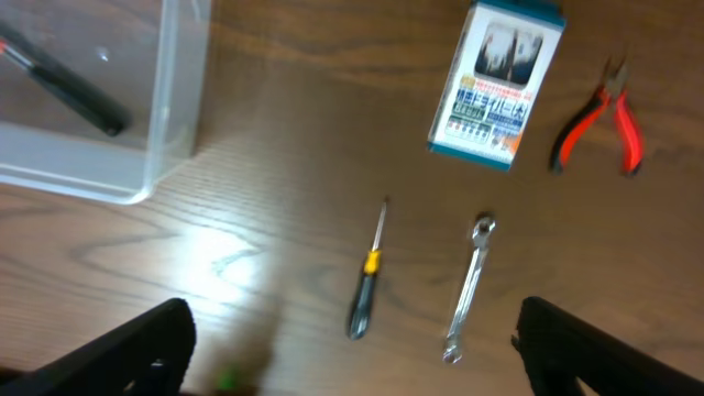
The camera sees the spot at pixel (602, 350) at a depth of 65 mm.
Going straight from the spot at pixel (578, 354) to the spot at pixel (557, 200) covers 327 mm.
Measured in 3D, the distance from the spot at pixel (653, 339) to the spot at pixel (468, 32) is 400 mm.
